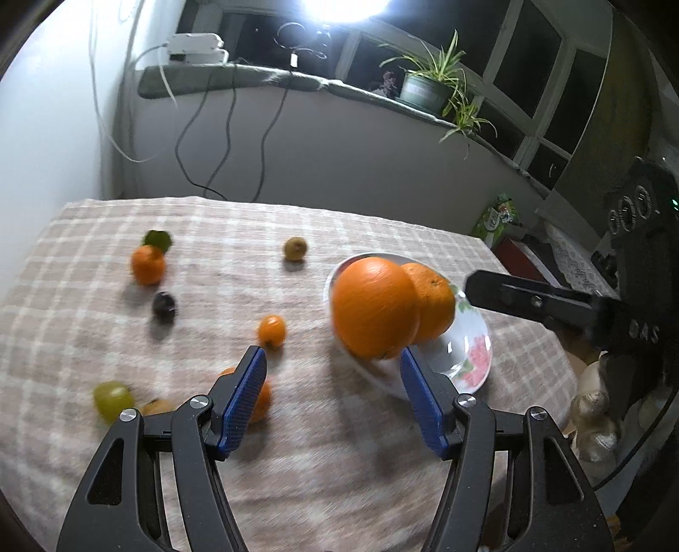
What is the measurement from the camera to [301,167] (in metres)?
0.602

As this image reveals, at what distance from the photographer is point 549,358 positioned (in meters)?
0.298

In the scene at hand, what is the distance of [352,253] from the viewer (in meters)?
0.331

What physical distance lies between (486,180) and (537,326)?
0.633 metres

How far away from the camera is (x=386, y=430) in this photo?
0.174m

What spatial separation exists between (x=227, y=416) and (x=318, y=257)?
0.249m

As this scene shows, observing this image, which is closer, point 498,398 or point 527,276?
point 498,398

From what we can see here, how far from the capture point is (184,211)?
0.295m

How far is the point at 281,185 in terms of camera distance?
0.629m

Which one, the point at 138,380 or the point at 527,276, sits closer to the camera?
the point at 138,380

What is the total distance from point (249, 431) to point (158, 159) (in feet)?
1.986

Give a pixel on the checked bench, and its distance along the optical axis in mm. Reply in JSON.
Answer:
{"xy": [212, 263], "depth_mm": 250}

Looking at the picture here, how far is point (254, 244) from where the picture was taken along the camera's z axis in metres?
0.290

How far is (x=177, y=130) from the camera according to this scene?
426mm

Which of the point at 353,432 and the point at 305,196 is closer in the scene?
the point at 353,432

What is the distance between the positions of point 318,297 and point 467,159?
73.2cm

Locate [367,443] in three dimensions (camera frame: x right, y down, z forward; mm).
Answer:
(24, 117, 164)

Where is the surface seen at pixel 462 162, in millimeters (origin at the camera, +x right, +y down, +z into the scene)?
(403, -379, 690)
